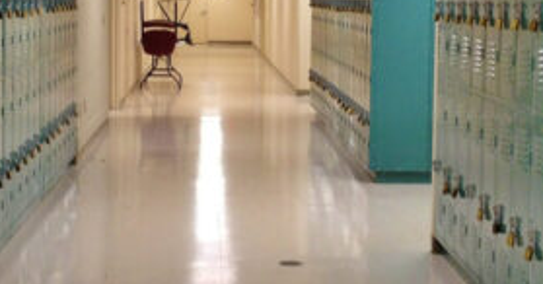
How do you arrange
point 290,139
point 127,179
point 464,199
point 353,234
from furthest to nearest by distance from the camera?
point 290,139 → point 127,179 → point 353,234 → point 464,199

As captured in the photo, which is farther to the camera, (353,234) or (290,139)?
(290,139)

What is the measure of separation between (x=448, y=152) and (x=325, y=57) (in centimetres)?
638

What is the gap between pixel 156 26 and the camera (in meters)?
19.3

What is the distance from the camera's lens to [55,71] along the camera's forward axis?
8599 mm

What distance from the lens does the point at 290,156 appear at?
34.4 feet

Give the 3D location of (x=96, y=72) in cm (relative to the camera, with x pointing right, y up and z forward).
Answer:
(-194, 77, 1188)

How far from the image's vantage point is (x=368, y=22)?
9.41 m

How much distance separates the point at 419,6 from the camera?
358 inches

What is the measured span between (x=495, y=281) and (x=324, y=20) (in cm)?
780

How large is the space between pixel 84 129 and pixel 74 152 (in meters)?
0.91

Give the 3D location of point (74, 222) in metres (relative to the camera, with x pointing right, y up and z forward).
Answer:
(-1.34, -0.55, 7.33)

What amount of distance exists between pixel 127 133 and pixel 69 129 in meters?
2.46

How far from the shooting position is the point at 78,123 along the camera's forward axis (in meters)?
10.2

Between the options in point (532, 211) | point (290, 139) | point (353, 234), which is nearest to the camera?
point (532, 211)

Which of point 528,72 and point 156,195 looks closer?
point 528,72

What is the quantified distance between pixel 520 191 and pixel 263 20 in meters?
21.1

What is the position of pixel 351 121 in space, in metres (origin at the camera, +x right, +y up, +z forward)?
(0.76, 0.20, 10.35)

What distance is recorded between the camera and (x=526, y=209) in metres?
4.77

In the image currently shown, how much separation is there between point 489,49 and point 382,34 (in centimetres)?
381

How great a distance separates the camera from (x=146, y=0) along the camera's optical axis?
20.9 m

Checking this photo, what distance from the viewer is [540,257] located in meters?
4.55
